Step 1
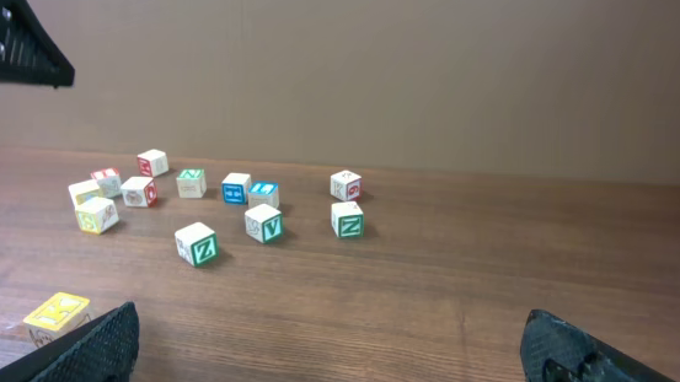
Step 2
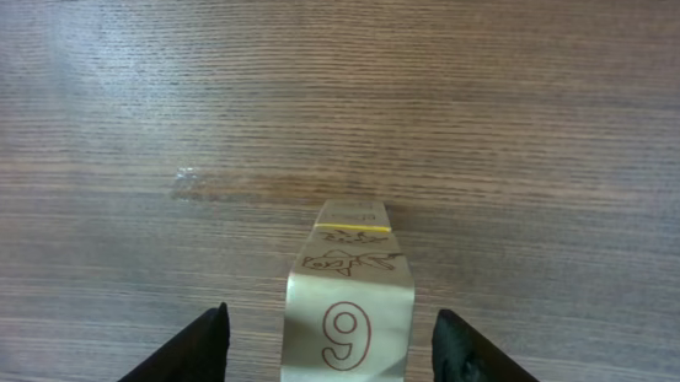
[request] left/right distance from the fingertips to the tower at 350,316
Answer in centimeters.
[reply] About 0.5 centimeters to the right.
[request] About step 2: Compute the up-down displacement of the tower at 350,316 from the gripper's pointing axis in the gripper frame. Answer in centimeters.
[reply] Just 0.4 centimeters up.
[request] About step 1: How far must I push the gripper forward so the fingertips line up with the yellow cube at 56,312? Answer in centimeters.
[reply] Approximately 14.0 centimeters.
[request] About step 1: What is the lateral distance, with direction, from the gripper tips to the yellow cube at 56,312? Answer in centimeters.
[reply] Should be 19.2 centimeters to the left.
